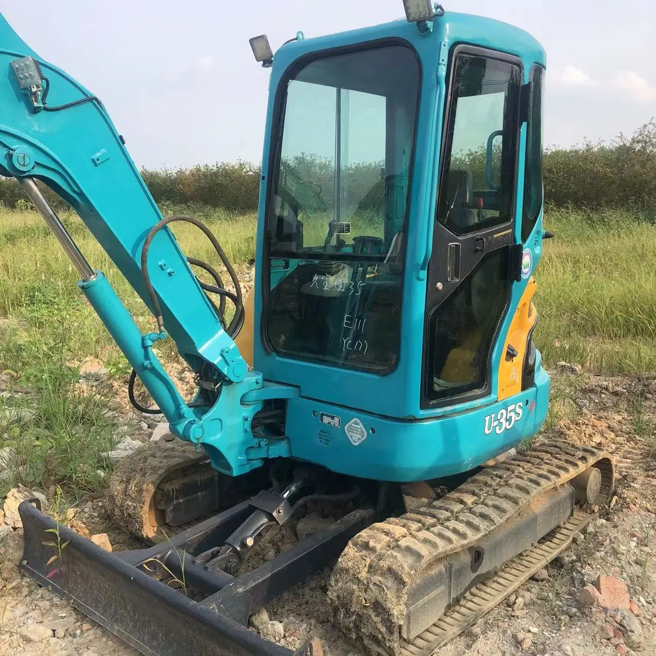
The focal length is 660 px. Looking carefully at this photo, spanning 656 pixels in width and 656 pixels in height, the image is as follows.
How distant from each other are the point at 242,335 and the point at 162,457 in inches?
29.6

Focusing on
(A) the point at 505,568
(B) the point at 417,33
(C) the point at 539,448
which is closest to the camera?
(B) the point at 417,33

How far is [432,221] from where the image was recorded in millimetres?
2660

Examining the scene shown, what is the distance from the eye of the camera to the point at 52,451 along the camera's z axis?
13.5ft

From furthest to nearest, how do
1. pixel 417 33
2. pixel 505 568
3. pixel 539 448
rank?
1. pixel 539 448
2. pixel 505 568
3. pixel 417 33

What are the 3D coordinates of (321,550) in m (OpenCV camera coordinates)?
(-0.03, 0.96, 2.86)

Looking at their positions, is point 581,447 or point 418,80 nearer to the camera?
point 418,80

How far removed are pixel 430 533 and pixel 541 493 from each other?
95 cm

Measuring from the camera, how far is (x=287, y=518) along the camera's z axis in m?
3.08

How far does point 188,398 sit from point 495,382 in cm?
301

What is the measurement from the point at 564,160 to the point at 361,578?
52.7 ft

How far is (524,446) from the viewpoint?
4520mm

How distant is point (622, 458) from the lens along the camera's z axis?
4.43 m

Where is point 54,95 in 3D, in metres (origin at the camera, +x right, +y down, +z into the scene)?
(-0.94, -0.80, 2.27)

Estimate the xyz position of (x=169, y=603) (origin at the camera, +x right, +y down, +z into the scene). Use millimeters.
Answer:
(-577, 1003, 2404)

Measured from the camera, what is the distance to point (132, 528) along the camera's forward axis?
3293mm

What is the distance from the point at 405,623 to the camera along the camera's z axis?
2.48 m

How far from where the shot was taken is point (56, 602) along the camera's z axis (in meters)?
2.86

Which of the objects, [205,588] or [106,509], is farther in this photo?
[106,509]

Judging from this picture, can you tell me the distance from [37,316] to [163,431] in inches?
103

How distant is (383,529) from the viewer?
8.72ft

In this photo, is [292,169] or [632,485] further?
[632,485]

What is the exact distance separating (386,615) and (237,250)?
362 inches
